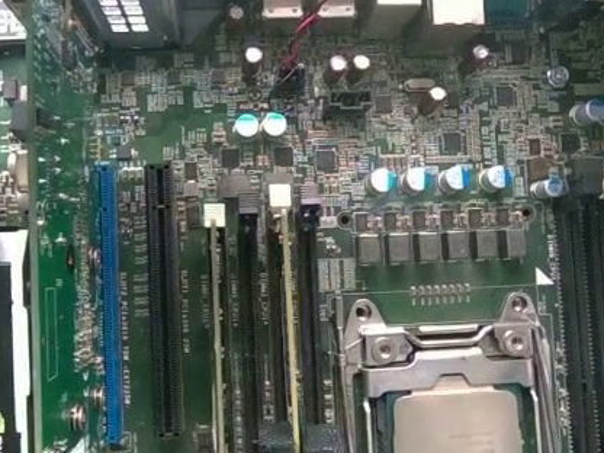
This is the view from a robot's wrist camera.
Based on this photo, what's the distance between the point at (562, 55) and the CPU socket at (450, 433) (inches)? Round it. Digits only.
6
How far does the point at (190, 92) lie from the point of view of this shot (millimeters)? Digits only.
200
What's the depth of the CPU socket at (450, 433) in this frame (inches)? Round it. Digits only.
8
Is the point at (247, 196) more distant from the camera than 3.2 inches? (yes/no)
yes
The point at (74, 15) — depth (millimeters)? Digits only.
156
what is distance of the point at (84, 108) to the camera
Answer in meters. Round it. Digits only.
0.16
